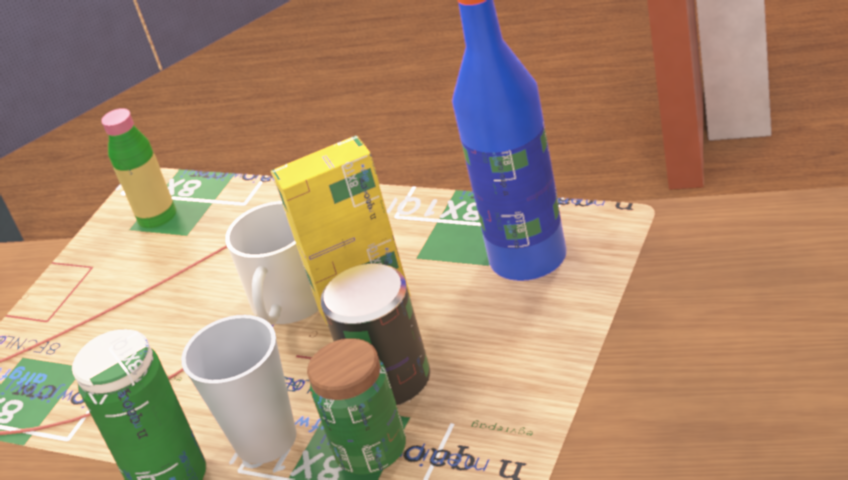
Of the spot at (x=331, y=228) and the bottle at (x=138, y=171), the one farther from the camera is the bottle at (x=138, y=171).
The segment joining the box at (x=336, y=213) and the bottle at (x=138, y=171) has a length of 31.9 cm.
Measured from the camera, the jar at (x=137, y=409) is 103.2 cm away.
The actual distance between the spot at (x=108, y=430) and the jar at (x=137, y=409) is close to 3.4 cm.
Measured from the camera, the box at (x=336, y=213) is 116.8 cm away.
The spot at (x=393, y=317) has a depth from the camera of 108.3 cm.
